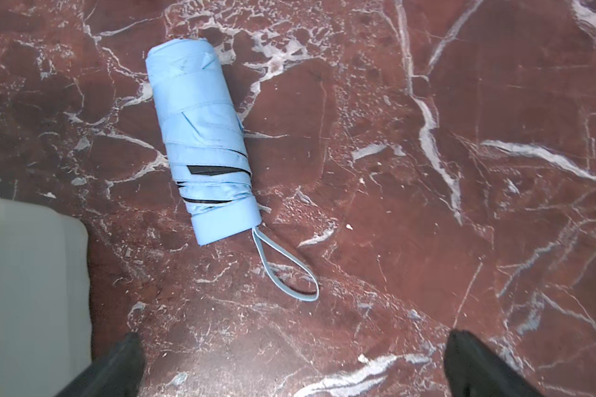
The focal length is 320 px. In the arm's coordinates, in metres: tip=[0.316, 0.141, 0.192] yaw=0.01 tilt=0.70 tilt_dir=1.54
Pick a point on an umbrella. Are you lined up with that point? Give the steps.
Umbrella: pixel (199, 121)
Spot straight below the gripper: (290, 283)
Offset right in the picture ≈ -0.074 m
Offset up in the picture ≈ 0.118 m
Picture right, in the arm's axes = (cos(yaw), sin(yaw)) = (cos(0.01), sin(0.01)) = (1.000, 0.010)
Picture up, in the arm's axes = (-sin(yaw), cos(yaw)) = (-0.010, 1.000)
Move = offset right · picture right + offset up · picture up = -0.074 · (1.000, 0.010) + 0.118 · (-0.010, 1.000) = (-0.075, 0.117) m
New position = tip + move = (0.316, 0.141) + (-0.075, 0.117) = (0.241, 0.258) m
Distance to move = √((-0.075)² + 0.117²) = 0.139 m
Lined up (within 0.02 m)? 0.139 ≥ 0.02, so no
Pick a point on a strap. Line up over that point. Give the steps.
Strap: pixel (309, 297)
Spot straight below the gripper: (290, 283)
Offset right in the picture ≈ 0.016 m
Offset up in the picture ≈ -0.010 m
Picture right, in the arm's axes = (cos(yaw), sin(yaw)) = (cos(0.01), sin(0.01)) = (1.000, 0.010)
Picture up, in the arm's axes = (-sin(yaw), cos(yaw)) = (-0.010, 1.000)
Move = offset right · picture right + offset up · picture up = 0.016 · (1.000, 0.010) + (-0.010) · (-0.010, 1.000) = (0.016, -0.010) m
New position = tip + move = (0.316, 0.141) + (0.016, -0.010) = (0.332, 0.131) m
Distance to move = √(0.016² + (-0.010)²) = 0.019 m
Already lined up (within 0.02 m)? 0.019 < 0.02, so yes
